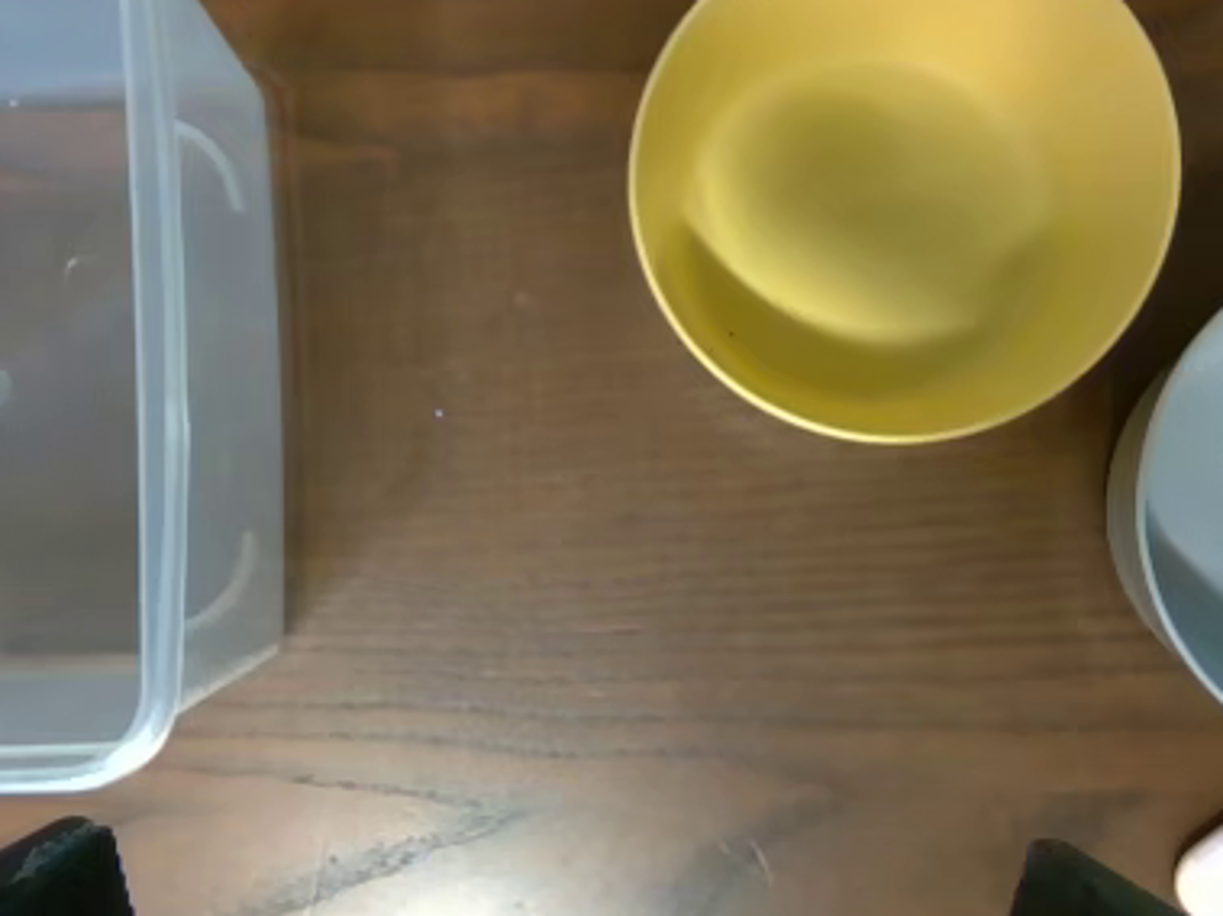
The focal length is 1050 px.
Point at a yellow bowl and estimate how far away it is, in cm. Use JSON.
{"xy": [901, 179], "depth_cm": 27.1}
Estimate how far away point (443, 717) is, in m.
0.29
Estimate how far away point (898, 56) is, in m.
0.27
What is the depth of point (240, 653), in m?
0.27
